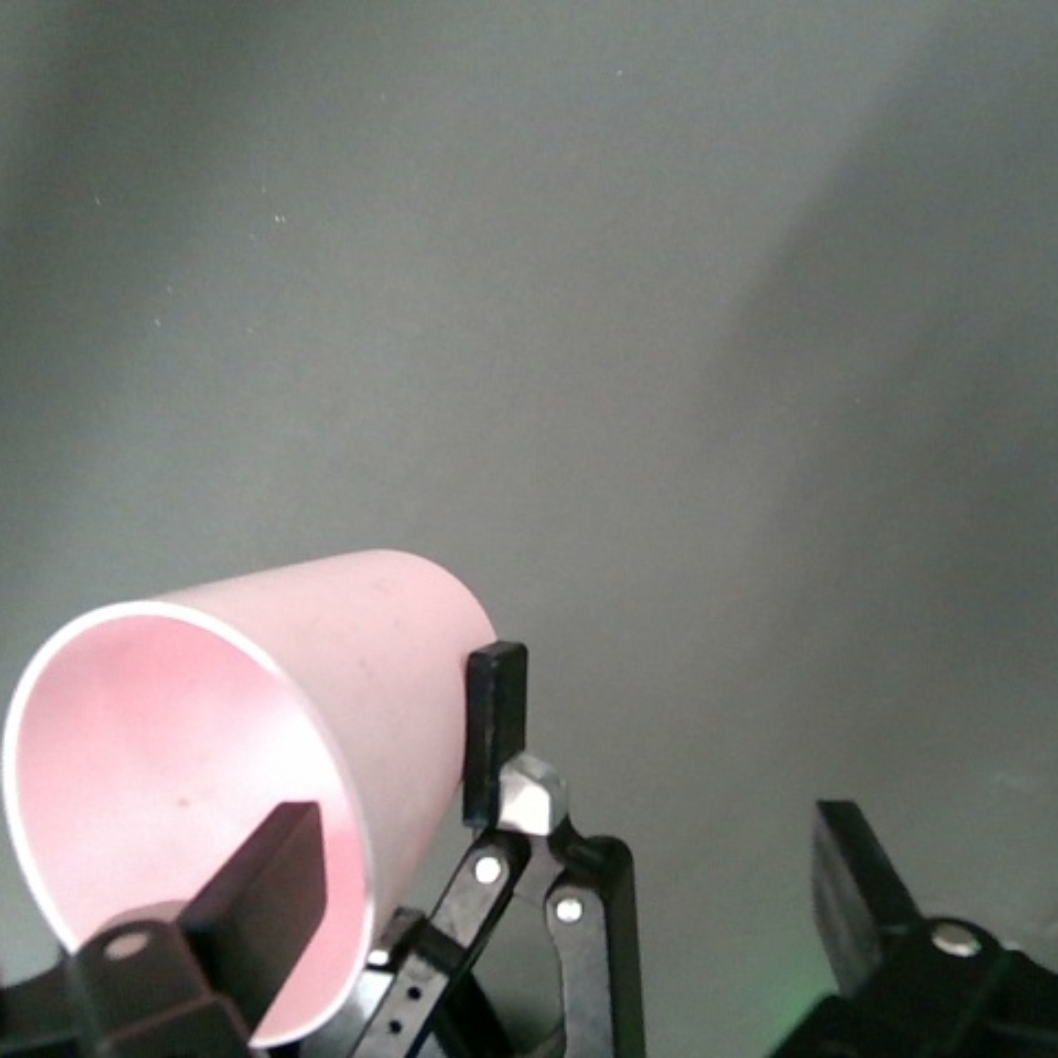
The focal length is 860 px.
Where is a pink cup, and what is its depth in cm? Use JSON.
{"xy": [188, 710], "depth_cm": 19.4}
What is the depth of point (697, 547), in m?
0.537
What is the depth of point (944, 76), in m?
0.436
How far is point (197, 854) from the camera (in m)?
0.191
